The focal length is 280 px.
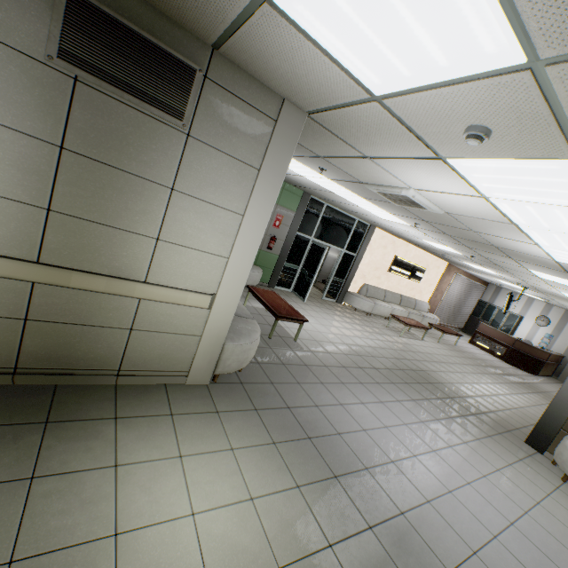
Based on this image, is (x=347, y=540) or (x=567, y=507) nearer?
(x=347, y=540)

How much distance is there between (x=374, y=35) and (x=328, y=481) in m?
3.57

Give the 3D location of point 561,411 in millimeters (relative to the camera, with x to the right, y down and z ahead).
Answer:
(5070, 2328, 5191)

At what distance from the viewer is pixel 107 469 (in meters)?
2.16

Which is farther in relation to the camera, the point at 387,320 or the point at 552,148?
the point at 387,320

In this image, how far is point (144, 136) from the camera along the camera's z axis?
92.7 inches

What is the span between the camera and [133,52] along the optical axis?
83.4 inches

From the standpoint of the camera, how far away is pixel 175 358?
3248 millimetres

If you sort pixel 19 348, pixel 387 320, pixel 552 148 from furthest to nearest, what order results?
pixel 387 320
pixel 19 348
pixel 552 148

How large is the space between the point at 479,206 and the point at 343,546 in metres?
3.94

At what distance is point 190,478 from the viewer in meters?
2.34

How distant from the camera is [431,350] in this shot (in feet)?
32.4

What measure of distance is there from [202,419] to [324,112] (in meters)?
3.31

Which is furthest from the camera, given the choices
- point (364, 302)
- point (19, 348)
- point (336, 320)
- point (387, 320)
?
point (387, 320)

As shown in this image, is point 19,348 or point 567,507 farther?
point 567,507

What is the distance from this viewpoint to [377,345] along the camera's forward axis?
26.0 ft

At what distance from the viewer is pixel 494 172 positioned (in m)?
2.54

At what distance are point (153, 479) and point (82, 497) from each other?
47 cm

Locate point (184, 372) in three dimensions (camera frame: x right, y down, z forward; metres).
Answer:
(-1.19, 1.05, 3.38)

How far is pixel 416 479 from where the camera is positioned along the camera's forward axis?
3.36 meters

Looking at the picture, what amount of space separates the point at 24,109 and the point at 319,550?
12.7 feet

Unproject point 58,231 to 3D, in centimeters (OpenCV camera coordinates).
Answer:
(-184, -43, 231)

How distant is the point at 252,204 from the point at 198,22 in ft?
4.71
